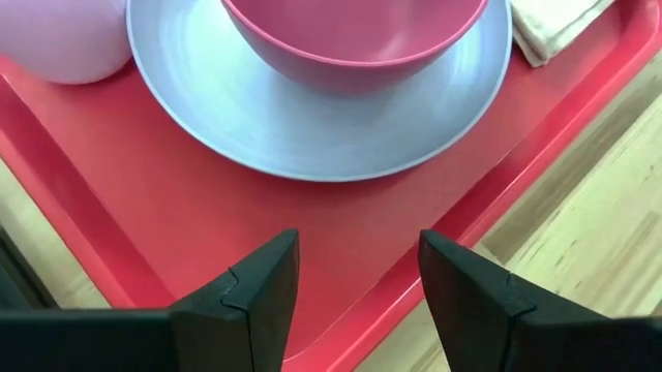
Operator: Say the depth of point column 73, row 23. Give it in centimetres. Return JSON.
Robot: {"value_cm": 17.4}
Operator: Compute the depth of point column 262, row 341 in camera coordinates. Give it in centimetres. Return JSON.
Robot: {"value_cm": 6.9}
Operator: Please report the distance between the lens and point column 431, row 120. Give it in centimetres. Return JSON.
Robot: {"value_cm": 22.2}
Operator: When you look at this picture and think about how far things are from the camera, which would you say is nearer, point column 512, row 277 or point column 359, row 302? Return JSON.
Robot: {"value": "point column 512, row 277"}
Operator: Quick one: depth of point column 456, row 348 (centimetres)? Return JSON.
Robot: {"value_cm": 8.1}
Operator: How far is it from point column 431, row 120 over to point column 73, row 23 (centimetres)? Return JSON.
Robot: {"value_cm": 21.1}
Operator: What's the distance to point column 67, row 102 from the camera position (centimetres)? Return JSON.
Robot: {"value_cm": 22.4}
